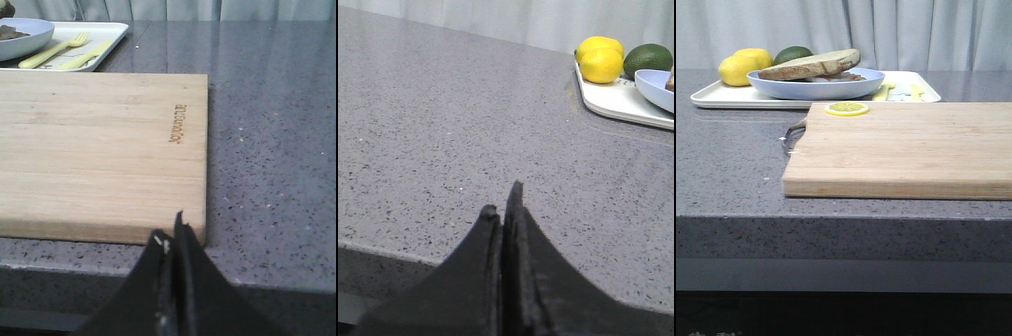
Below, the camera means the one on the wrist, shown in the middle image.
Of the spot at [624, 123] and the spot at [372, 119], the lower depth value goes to the spot at [372, 119].
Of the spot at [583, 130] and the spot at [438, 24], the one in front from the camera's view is the spot at [583, 130].
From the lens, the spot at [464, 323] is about 56 mm away.
